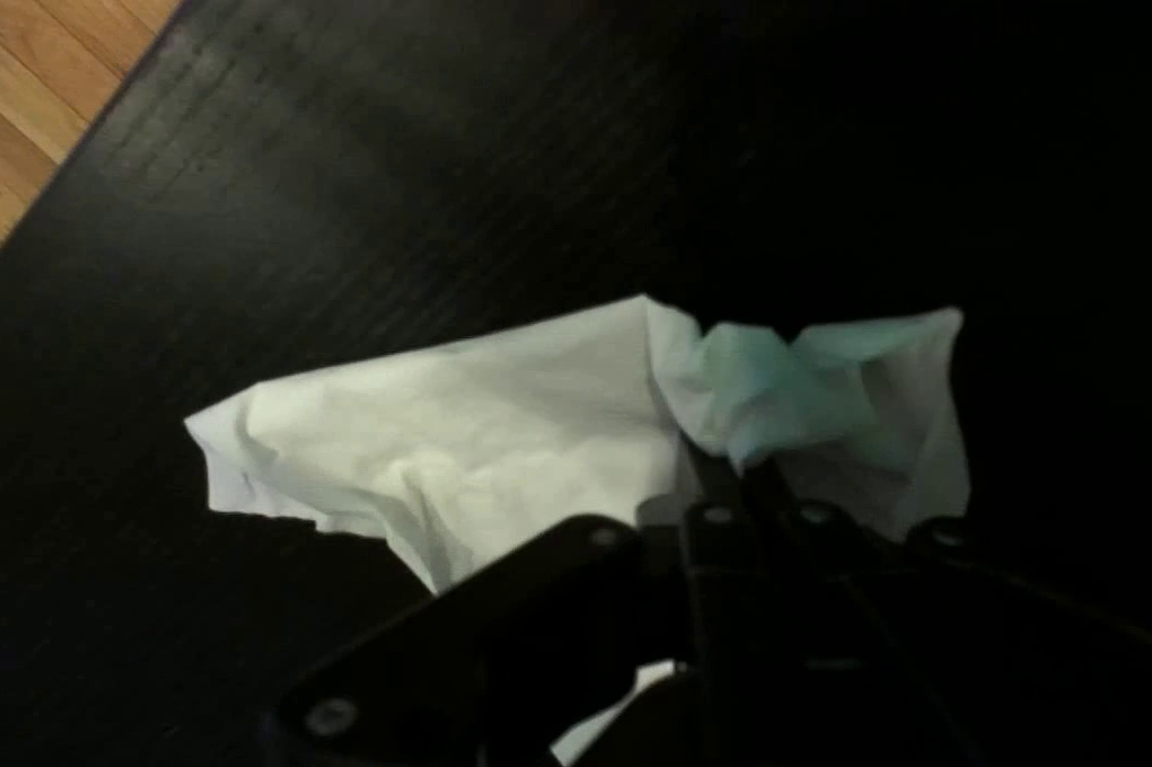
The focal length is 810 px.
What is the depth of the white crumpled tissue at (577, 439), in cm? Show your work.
Physical size ≈ 16.6 cm
Endpoints: (209, 483), (950, 396)
Apparent size = √((950 - 209)² + (483 - 396)²) = 746 px
Distance from the camera = focal length · physical size / apparent size = 810 · 16.6 / 746 = 18.0 cm
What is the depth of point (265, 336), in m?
0.18
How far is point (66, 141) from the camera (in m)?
0.90
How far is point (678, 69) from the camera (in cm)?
15.6
